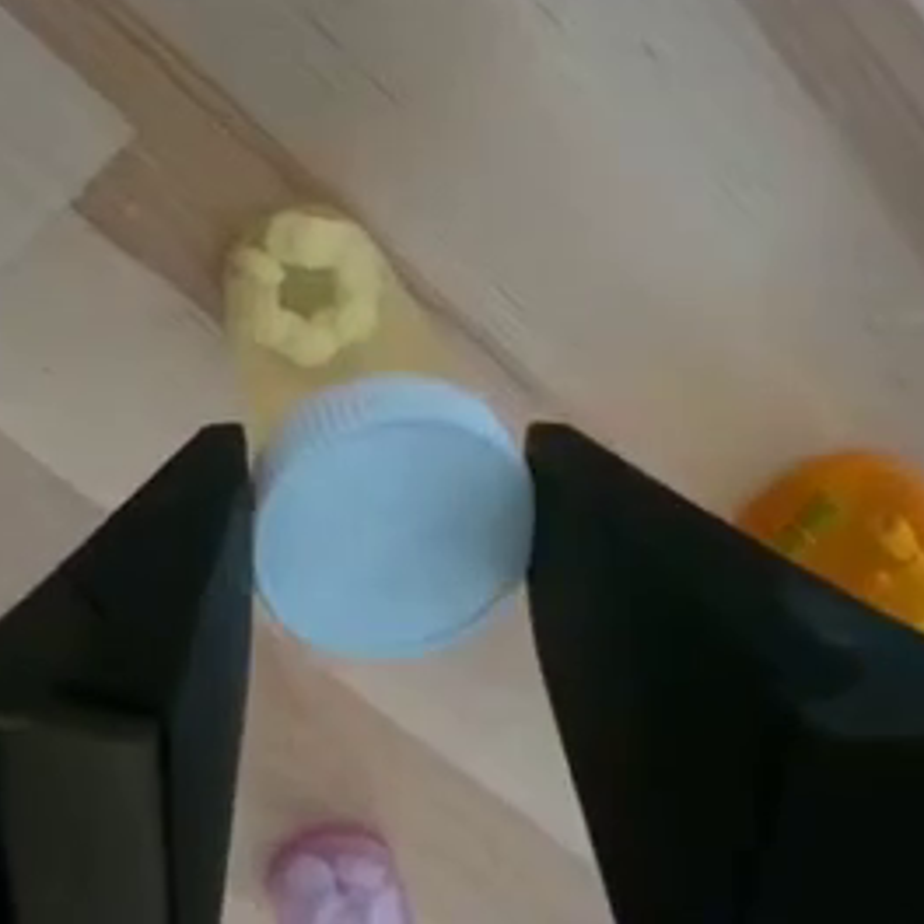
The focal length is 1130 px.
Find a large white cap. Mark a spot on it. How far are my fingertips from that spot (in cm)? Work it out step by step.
Where the fingertips would meet: pixel (422, 491), depth ≈ 10.9 cm
Large white cap: pixel (393, 474), depth ≈ 9.5 cm
Forward = object depth − fingertip depth = 9.5 − 10.9 = -1.4 cm
Right of the fingertips ≈ -0.4 cm
Down from the fingertips ≈ -0.4 cm
Straight-line distance = √(forward² + right² + down²) = √((-1.4)² + (-0.4)² + (-0.4)²) = 1.5 cm
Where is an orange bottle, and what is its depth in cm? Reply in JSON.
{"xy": [852, 512], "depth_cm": 17.2}
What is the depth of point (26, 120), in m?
0.140
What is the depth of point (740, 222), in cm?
16.2
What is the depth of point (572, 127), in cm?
15.3
